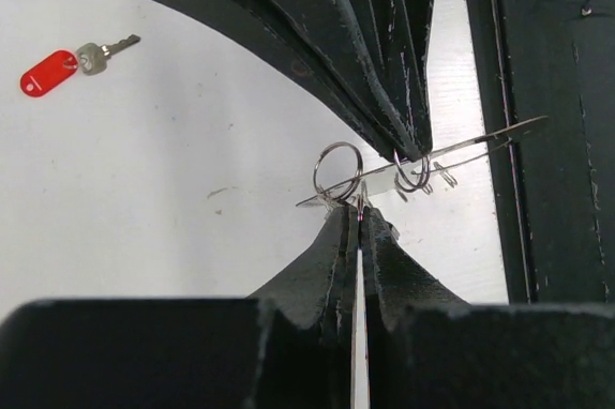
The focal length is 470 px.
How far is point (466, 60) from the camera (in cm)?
40.4
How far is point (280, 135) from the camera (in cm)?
38.9
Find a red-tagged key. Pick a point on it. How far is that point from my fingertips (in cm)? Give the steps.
Where the fingertips would meet: pixel (361, 219), depth ≈ 14.9 cm
Red-tagged key: pixel (55, 69), depth ≈ 37.4 cm
Forward = object depth - fingertip depth = 37.4 - 14.9 = 22.5 cm
Right of the fingertips ≈ -25.1 cm
Down from the fingertips ≈ -9.4 cm
Distance = √(forward² + right² + down²) = √(22.5² + (-25.1)² + (-9.4)²) = 35.0 cm
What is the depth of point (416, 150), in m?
0.15
